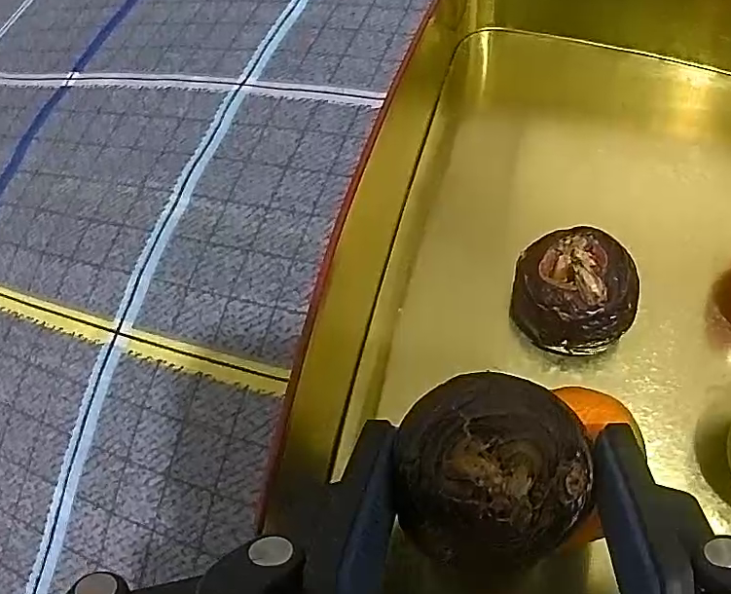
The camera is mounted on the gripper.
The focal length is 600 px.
Question: Tell me the distance between the spot at [172, 495] and the spot at [80, 375]. [inches] Just the number.
Answer: 2.1

Question: distance camera the spot at [172, 495]
[inches] Just the number.
Answer: 6.4

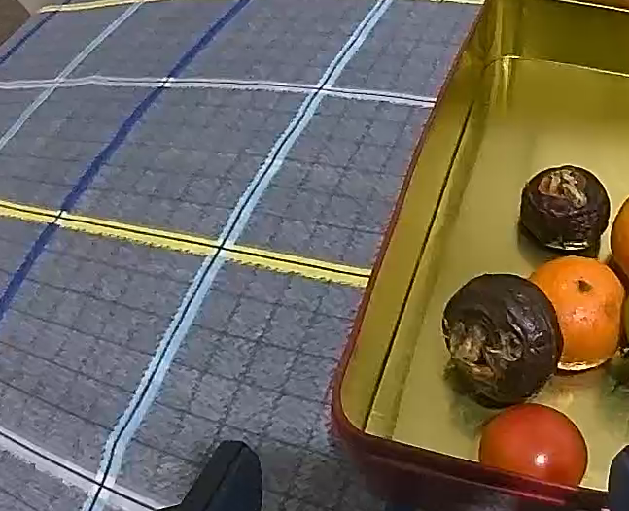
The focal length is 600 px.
Question: Tell me the distance between the spot at [55, 374] and the spot at [200, 87]. [inches] Just the number.
Answer: 7.1

Question: distance camera the spot at [386, 350]
[inches] Just the number.
Answer: 7.5

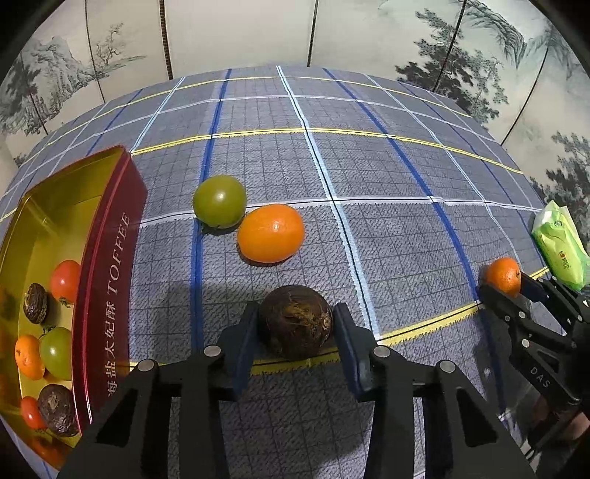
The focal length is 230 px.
Question: Tell me the distance between the spot at [386, 70] and the spot at [375, 267]. [inches] Just the number.
Answer: 32.7

Question: distance camera the spot at [433, 348]
[inches] Just the number.
Answer: 4.7

